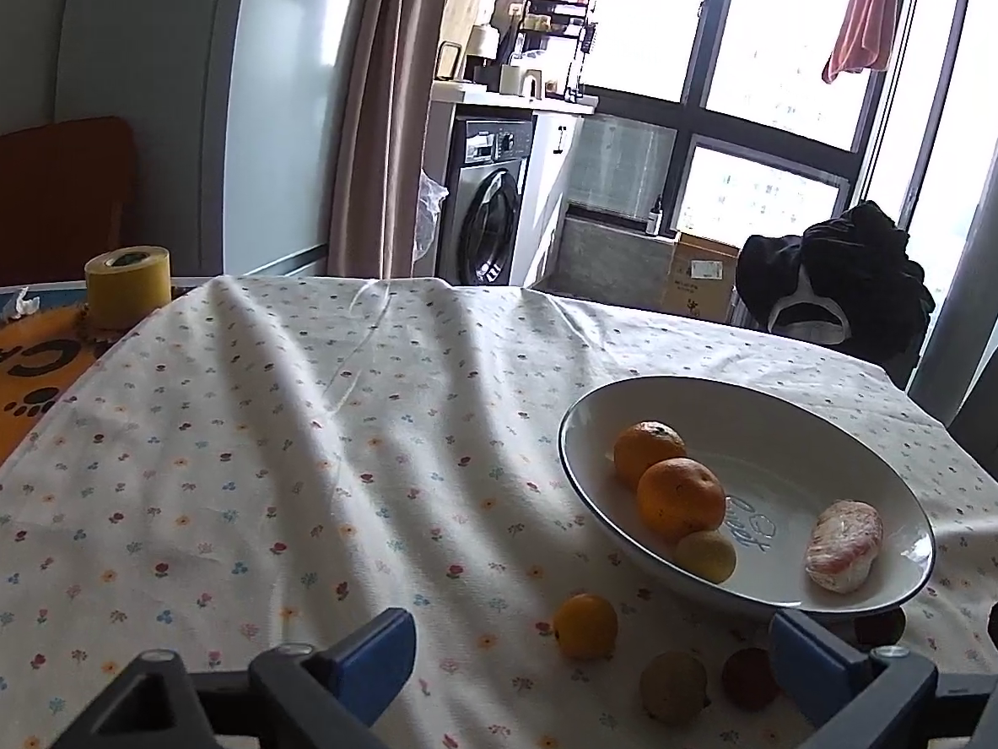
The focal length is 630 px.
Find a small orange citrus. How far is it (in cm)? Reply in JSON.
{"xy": [585, 624], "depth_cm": 23.6}
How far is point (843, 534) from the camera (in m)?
0.313
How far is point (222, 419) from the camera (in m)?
0.325
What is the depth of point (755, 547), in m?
0.319
